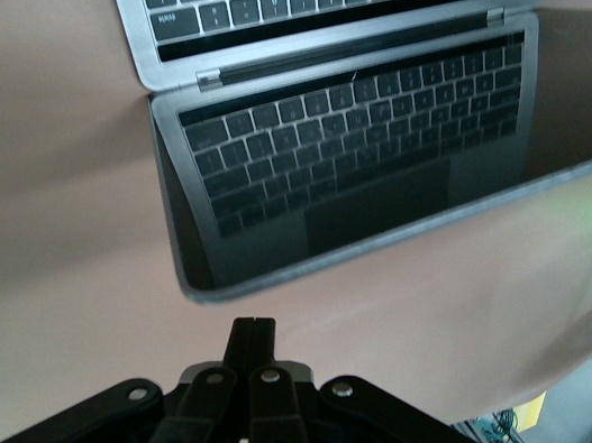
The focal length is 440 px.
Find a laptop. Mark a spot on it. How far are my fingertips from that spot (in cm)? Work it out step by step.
Where the fingertips would meet: at (254, 343), depth ≈ 16.4 cm
Laptop: at (337, 55), depth ≈ 29.5 cm
Forward = object depth - fingertip depth = 29.5 - 16.4 = 13.1 cm
Right of the fingertips ≈ 4.8 cm
Down from the fingertips ≈ -14.6 cm
Distance = sqrt(forward^2 + right^2 + down^2) = sqrt(13.1^2 + 4.8^2 + (-14.6)^2) = 20.2 cm
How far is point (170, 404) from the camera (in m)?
0.113
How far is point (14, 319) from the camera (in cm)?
31.1
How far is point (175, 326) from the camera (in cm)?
36.7
